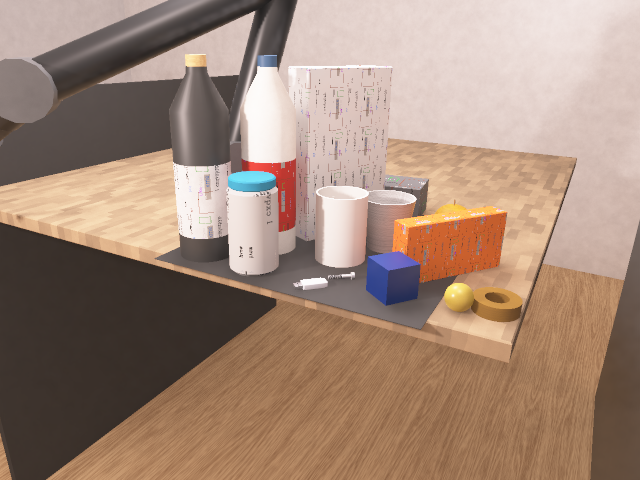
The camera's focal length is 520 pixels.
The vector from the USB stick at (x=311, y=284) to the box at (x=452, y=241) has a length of 8.7 in.
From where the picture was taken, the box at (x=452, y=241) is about 30.1 in away.
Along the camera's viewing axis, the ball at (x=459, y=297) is 26.2 in out.
